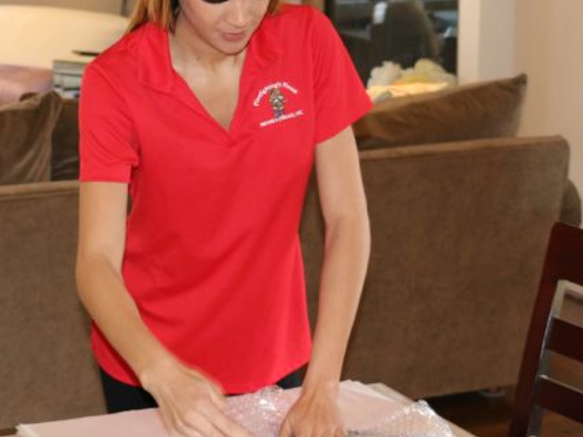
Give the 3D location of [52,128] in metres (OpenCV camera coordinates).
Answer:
(-0.54, -0.20, 3.50)

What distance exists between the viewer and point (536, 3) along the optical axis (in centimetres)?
549

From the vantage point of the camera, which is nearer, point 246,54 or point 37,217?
point 246,54

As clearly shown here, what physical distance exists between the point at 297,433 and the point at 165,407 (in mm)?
160

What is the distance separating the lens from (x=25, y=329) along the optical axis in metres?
3.46

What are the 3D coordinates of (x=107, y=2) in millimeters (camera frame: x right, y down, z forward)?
(-963, -1137, 8116)

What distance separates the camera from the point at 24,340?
3.46 meters

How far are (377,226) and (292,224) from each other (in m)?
1.72

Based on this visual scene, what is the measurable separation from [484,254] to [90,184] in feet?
7.02

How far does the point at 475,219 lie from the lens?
3884mm

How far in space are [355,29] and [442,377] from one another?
2.87 meters

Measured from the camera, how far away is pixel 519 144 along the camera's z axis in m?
3.88

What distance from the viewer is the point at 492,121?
154 inches

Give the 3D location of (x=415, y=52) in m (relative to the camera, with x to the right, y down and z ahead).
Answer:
(0.49, -0.65, 6.16)

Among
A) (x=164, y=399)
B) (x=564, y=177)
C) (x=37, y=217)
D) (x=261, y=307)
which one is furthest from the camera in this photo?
(x=564, y=177)

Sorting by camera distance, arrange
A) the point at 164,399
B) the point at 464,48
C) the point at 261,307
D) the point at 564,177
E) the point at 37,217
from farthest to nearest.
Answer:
the point at 464,48 → the point at 564,177 → the point at 37,217 → the point at 261,307 → the point at 164,399

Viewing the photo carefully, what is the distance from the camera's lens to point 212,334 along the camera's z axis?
2.07 metres

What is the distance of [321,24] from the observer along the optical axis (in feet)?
6.83

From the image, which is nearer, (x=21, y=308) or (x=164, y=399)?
(x=164, y=399)

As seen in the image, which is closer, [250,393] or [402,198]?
[250,393]

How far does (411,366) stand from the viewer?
395cm

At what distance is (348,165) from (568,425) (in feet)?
7.29

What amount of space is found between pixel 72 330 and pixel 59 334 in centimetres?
3
